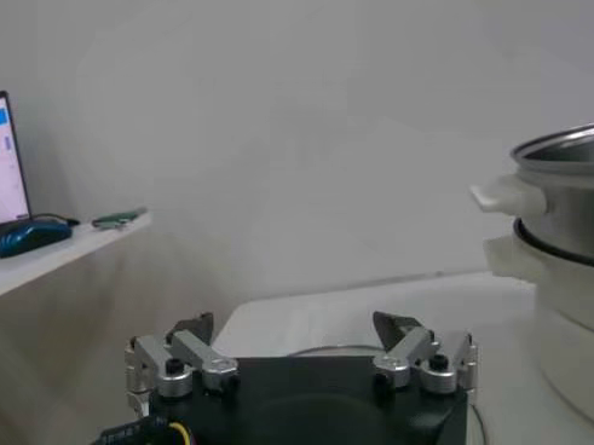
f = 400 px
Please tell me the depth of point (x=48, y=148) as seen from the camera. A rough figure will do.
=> 785 millimeters
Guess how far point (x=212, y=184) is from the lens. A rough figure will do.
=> 732 millimeters
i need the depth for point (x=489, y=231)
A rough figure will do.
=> 658 millimeters
